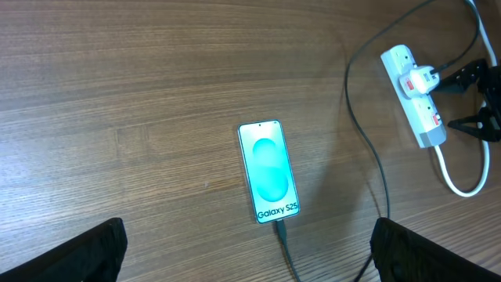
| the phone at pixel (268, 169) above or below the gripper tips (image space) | above |
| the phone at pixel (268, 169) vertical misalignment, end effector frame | 13 centimetres down |
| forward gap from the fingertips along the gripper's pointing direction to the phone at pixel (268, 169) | 25 centimetres |
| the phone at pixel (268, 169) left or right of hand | right |
